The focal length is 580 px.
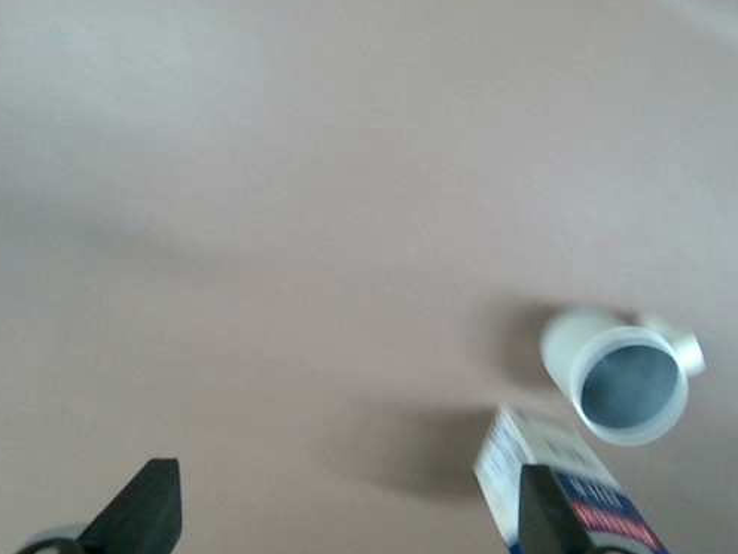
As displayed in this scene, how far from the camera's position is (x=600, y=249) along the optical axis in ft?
1.630

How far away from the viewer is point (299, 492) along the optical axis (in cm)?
54.1

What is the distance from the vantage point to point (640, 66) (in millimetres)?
471

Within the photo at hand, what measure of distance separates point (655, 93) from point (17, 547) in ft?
2.342

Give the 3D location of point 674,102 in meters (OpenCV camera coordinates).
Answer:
(0.258, -0.147, 0.475)

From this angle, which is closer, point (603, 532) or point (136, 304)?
point (603, 532)

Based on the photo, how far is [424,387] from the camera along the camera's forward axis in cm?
52.1

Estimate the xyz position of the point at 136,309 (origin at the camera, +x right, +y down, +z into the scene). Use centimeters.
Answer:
(-20.6, 2.8, 51.6)

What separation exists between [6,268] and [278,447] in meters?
0.288

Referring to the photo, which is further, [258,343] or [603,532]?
[258,343]

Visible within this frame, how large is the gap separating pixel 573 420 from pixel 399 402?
16.1 cm

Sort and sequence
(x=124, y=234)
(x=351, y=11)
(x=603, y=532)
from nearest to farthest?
(x=603, y=532)
(x=351, y=11)
(x=124, y=234)

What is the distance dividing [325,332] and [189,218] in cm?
15.4

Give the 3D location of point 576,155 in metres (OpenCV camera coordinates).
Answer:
(0.177, -0.103, 0.484)

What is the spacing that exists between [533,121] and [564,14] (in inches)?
3.50

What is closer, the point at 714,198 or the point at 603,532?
the point at 603,532

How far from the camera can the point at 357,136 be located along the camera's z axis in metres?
0.486

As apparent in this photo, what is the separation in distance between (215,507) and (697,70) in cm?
57.7

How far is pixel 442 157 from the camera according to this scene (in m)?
0.487

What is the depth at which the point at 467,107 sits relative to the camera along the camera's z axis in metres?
0.480

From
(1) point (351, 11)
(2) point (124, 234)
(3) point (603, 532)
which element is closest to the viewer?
(3) point (603, 532)

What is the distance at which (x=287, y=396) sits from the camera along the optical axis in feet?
1.724

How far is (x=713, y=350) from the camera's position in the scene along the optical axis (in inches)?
20.06
